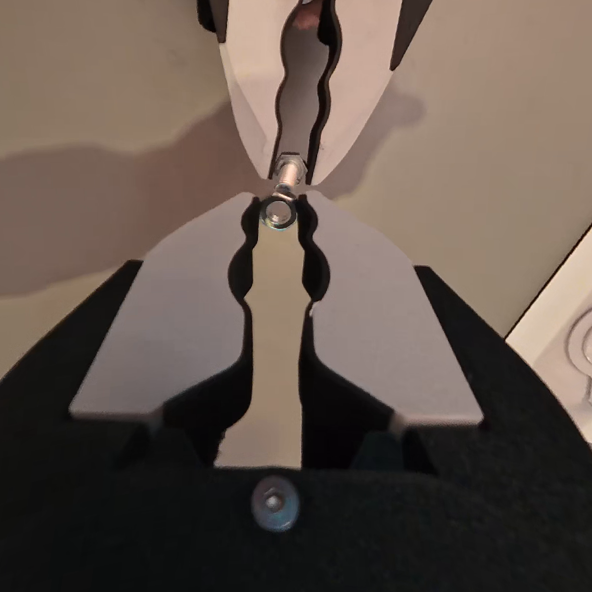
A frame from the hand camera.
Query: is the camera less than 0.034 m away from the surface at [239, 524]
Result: no
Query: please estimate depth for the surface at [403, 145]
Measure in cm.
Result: 30 cm
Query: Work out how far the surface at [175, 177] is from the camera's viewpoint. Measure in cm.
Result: 32 cm
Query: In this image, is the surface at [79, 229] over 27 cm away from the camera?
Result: yes
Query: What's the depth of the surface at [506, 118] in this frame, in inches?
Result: 11 in
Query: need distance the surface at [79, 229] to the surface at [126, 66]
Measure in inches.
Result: 6 in
